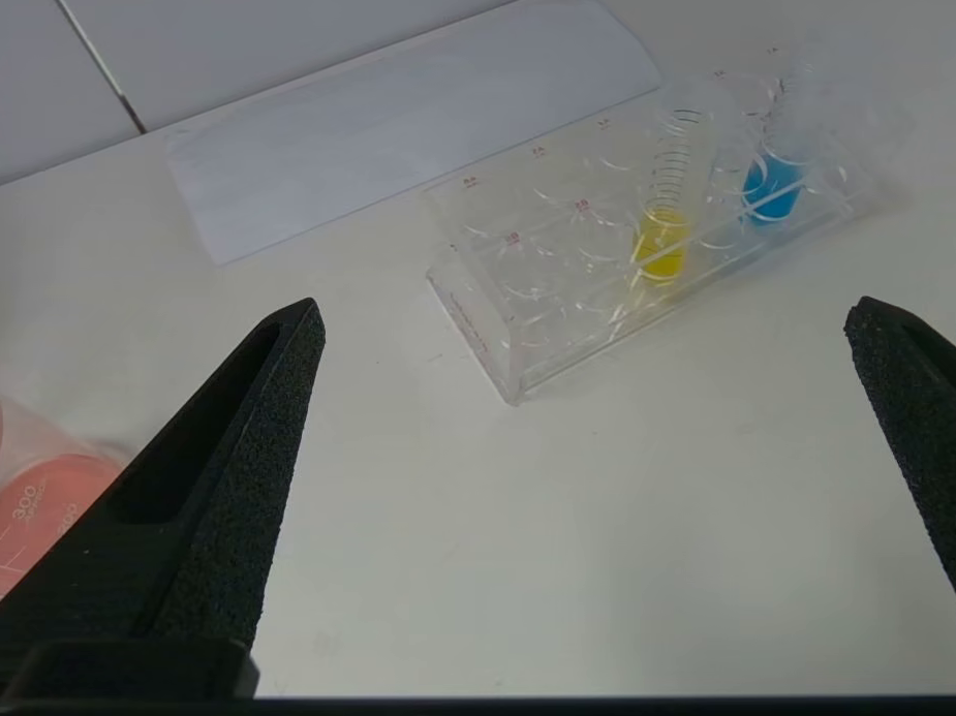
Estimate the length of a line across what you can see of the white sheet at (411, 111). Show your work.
Real size ≈ 30.2 cm
Opposite edges: (188, 203), (622, 26)
Size in pixels = √((622 - 188)² + (203 - 26)²) = 469 px
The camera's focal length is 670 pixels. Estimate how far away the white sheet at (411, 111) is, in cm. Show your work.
Depth = focal length × real size / size in pixels = 670 × 30.2 / 469 = 43.1 cm
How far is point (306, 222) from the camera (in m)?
0.371
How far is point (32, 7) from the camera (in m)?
0.318
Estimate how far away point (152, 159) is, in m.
0.388
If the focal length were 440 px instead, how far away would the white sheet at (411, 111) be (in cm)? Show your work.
Depth = focal length × real size / size in pixels = 440 × 30.2 / 469 = 28.3 cm
